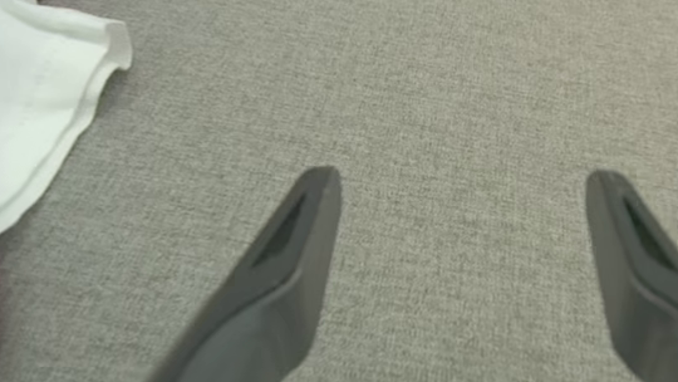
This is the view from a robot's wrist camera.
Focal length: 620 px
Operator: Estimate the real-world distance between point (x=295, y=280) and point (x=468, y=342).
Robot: Straight line: 0.090 m.
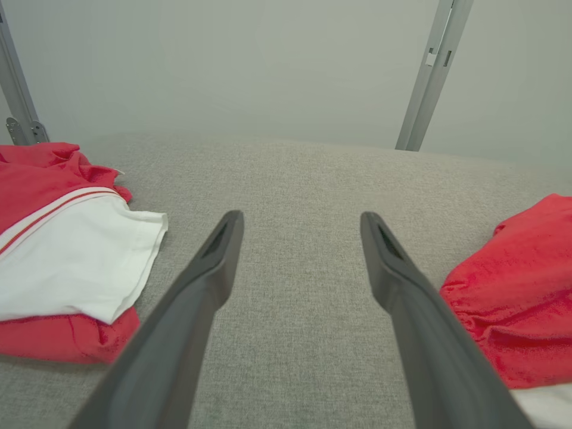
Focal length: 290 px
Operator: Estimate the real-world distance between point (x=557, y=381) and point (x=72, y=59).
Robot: Straight line: 0.964 m.
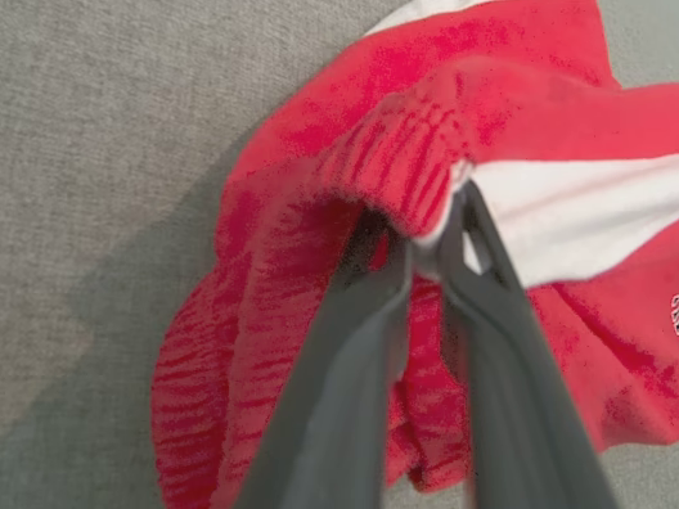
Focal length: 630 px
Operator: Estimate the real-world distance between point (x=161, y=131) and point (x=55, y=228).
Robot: Straight line: 0.035 m.
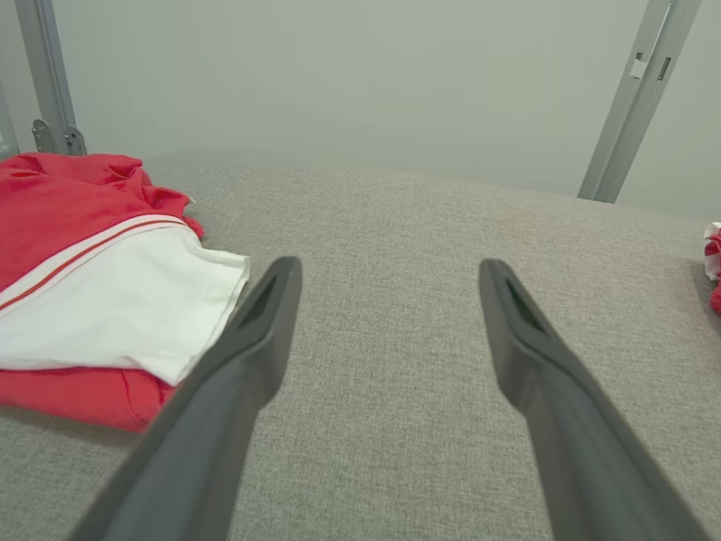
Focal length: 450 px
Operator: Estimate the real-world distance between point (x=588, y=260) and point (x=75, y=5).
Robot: Straight line: 0.893 m.
